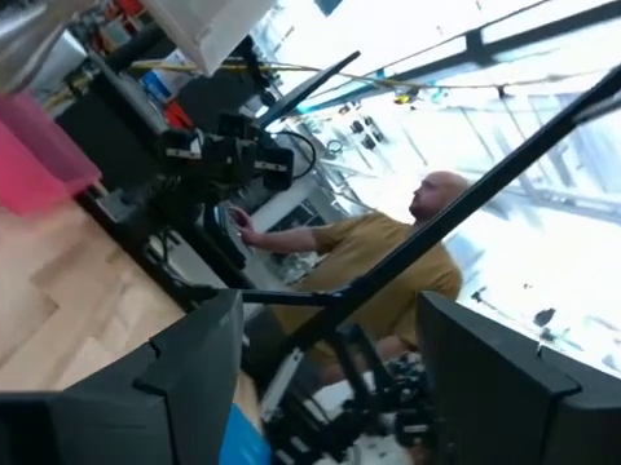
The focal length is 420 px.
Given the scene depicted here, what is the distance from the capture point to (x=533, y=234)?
3499mm

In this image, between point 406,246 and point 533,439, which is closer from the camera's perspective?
point 533,439

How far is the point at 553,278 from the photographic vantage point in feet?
10.71

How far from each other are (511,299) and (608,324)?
0.71m

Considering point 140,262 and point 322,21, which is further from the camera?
point 322,21

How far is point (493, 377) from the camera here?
7.3cm

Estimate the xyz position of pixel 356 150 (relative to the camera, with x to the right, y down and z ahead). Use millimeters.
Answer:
(422, -763, 3926)

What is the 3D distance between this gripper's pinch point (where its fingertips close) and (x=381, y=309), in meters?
1.06

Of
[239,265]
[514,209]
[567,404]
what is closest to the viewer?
[567,404]

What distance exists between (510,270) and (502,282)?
116 millimetres

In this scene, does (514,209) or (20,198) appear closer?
(20,198)

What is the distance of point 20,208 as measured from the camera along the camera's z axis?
15.34 inches

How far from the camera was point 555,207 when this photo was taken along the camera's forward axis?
3355mm

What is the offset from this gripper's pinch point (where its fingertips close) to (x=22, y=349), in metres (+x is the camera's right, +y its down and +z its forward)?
(-0.210, 0.063, 0.175)

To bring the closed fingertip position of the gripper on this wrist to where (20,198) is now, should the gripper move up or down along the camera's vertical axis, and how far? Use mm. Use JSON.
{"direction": "up", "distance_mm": 54}

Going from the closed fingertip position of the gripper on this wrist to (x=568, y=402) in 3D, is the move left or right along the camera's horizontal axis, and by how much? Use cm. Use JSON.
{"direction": "right", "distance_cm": 2.9}

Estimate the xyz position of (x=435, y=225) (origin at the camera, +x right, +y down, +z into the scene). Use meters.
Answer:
(0.229, -0.013, 0.781)

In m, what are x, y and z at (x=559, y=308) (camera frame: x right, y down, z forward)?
(1.854, 0.565, 3.168)

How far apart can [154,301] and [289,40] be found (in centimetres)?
334.4

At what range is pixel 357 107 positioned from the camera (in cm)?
387.6

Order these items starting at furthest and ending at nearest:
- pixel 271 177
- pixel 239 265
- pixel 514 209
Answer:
pixel 514 209, pixel 239 265, pixel 271 177

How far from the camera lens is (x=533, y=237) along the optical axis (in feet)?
11.46

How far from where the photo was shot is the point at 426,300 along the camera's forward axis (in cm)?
10.2

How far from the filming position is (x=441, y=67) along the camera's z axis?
3009 mm

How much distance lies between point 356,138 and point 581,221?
6.330 ft

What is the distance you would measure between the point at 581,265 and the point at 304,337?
3.05 metres

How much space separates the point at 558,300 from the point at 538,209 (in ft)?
2.47
